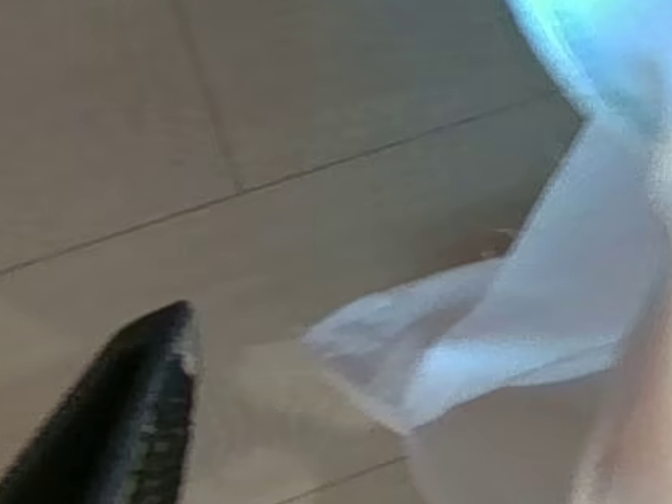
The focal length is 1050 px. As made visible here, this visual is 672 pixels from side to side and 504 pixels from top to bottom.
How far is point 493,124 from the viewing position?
29.56 inches

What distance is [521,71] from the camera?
0.75 metres

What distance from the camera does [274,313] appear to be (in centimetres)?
72.7

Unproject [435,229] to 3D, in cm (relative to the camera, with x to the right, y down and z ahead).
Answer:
(7.3, -1.5, 74.6)

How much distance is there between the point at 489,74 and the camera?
75.0cm

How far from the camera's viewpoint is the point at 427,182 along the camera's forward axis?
744mm

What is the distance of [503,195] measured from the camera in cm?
75.4

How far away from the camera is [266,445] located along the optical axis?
28.66 inches

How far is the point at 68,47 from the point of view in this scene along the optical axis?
69.8 cm

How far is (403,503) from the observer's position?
0.74 m
